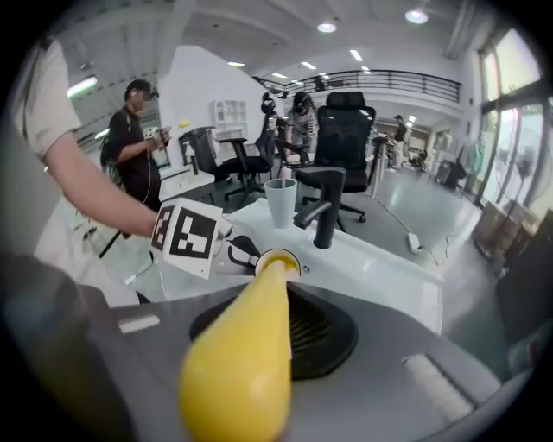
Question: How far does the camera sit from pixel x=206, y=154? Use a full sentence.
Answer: Pixel x=206, y=154 lies at roughly 203.5 cm from the camera.

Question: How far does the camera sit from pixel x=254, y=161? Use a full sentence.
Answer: Pixel x=254, y=161 lies at roughly 129.7 cm from the camera.

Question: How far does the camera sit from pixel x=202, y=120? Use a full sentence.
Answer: Pixel x=202, y=120 lies at roughly 250.7 cm from the camera.

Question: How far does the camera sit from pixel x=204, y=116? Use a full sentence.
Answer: Pixel x=204, y=116 lies at roughly 249.4 cm from the camera.

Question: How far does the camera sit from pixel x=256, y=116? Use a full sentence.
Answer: Pixel x=256, y=116 lies at roughly 347.4 cm from the camera.

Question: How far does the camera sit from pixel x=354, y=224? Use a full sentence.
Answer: Pixel x=354, y=224 lies at roughly 110.2 cm from the camera.

